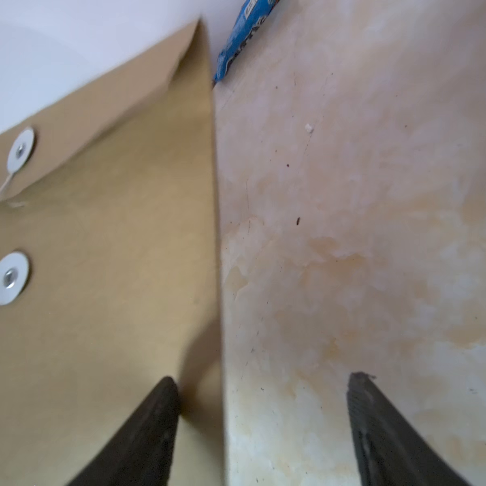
TCP to the round paper fastener disc located at (10, 272), side/vertical/depth components?
Answer: 13.1 centimeters left; 0.8 centimeters up; 5.4 centimeters forward
